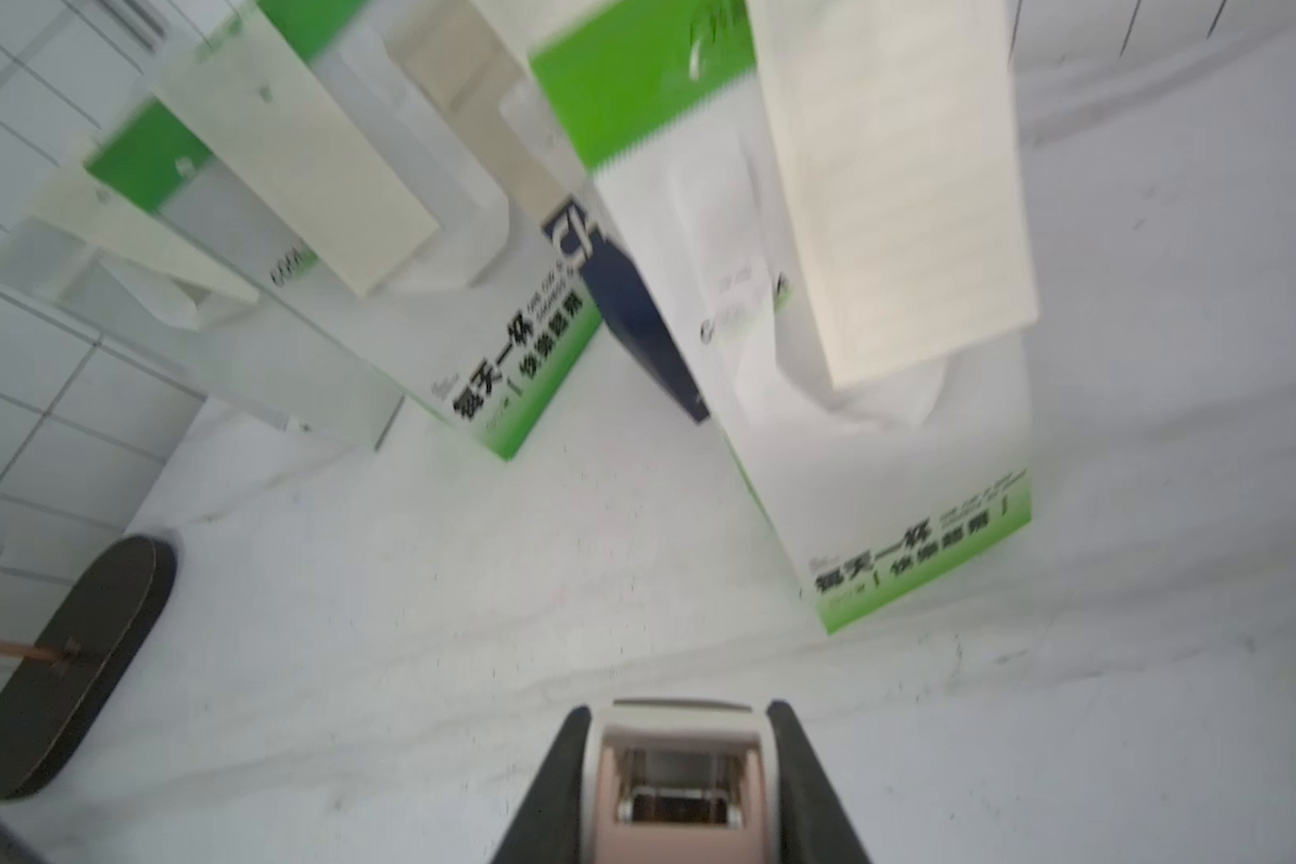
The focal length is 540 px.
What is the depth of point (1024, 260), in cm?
17.5
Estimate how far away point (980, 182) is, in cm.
16.6
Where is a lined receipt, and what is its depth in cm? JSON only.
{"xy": [878, 27], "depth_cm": 14.9}
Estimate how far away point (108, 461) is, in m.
0.598
